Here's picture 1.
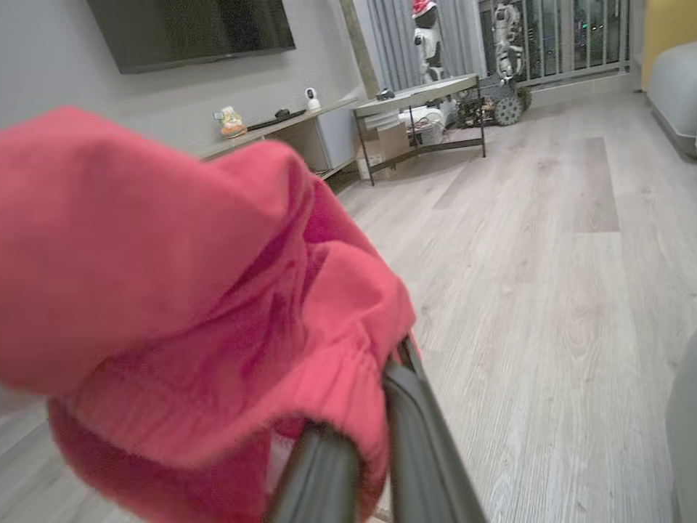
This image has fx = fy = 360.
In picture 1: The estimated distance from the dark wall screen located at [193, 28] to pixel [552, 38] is 300 cm.
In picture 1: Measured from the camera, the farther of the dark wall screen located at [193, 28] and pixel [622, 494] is the dark wall screen located at [193, 28].
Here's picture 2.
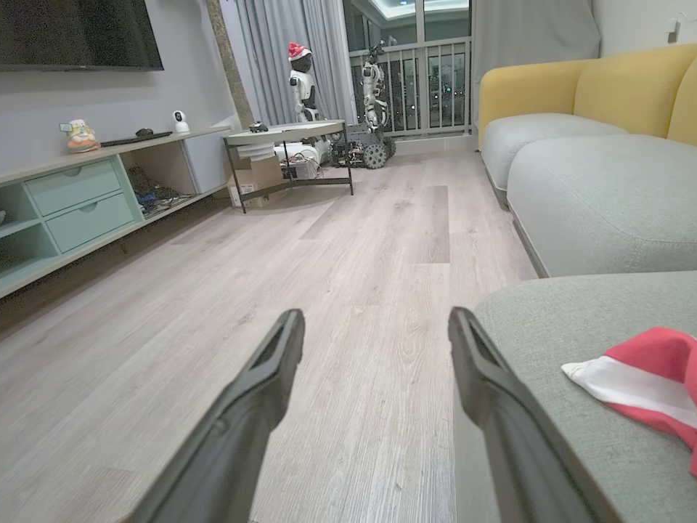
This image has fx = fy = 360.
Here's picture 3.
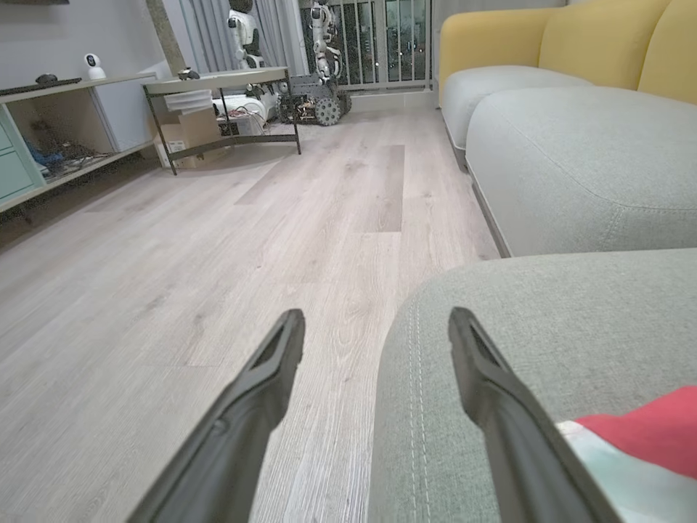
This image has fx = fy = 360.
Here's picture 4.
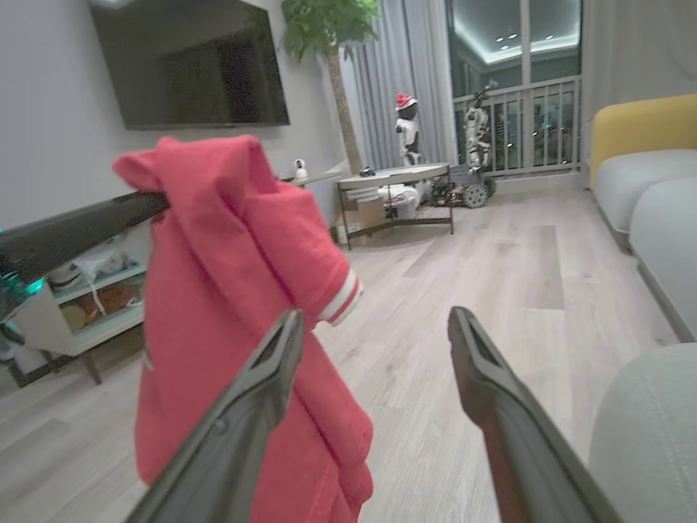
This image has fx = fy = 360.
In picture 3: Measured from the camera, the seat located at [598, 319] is 26 cm away.
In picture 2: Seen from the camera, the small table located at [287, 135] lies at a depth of 219 cm.
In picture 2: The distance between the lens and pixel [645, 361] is 27 cm.
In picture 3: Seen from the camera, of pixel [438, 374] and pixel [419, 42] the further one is pixel [419, 42].
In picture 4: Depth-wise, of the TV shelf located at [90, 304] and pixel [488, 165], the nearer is the TV shelf located at [90, 304].
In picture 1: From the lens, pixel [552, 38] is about 310 cm away.
